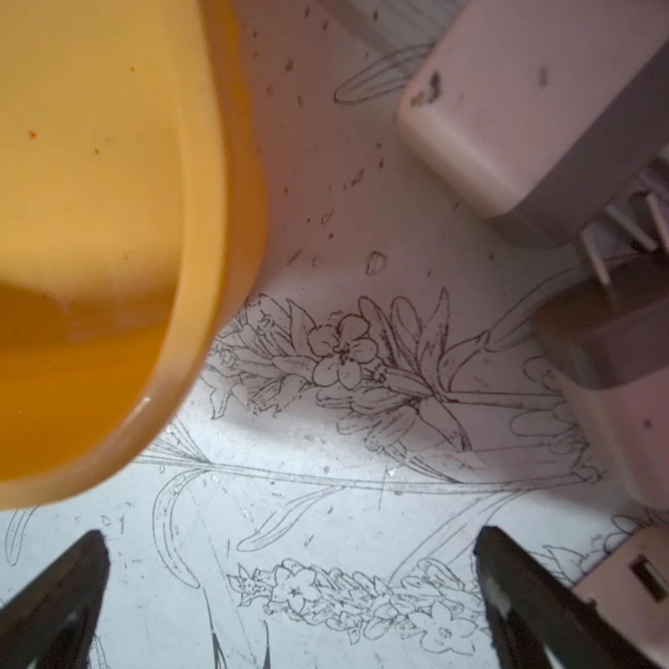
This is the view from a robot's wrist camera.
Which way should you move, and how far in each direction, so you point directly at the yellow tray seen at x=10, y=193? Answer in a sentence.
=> It needs 0.095 m to the left and 0.071 m up.
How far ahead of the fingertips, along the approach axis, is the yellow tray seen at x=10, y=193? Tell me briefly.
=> 0.071 m from the fingertips.
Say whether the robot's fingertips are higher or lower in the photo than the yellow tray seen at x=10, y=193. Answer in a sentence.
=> The robot's fingertips are lower in the photo.
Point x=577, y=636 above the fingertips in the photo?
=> No.
